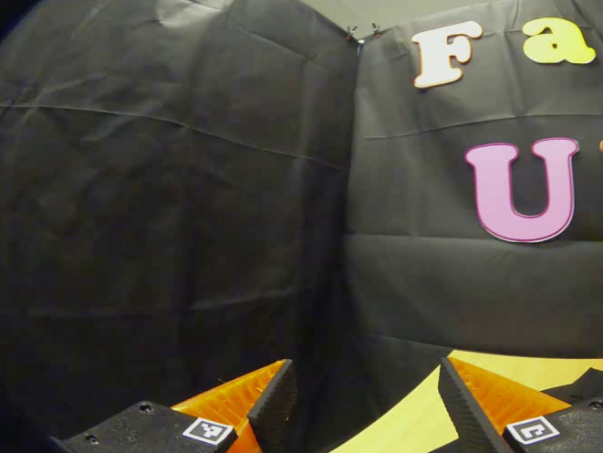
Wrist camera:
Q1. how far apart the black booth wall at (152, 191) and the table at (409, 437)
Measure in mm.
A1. 637 millimeters

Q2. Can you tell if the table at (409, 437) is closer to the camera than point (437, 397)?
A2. Yes

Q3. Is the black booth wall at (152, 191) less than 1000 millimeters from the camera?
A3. Yes

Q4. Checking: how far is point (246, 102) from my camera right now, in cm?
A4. 66.2 centimeters

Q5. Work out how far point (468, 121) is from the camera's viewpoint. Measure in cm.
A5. 70.9 centimeters

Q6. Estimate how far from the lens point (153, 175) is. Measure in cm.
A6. 48.0 centimeters

